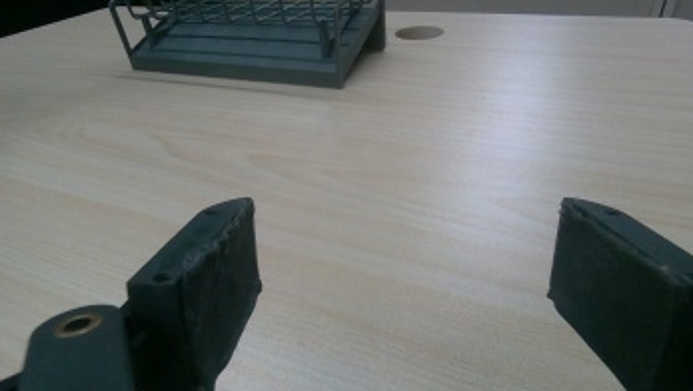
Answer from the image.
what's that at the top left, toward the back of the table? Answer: a dark wire rack on a tray-like base
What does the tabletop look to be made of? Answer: It looks like pale wood or a wood-grain laminate.
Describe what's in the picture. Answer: Two dark gripper fingers are open over a light wood-grain table, with a dark wire rack on a tray-like base near the back and a round hole in the tabletop beside it.
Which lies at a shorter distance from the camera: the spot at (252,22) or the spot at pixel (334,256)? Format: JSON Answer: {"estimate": "spot at pixel (334,256)"}
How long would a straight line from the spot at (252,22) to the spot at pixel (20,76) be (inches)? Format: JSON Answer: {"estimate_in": 9.5}
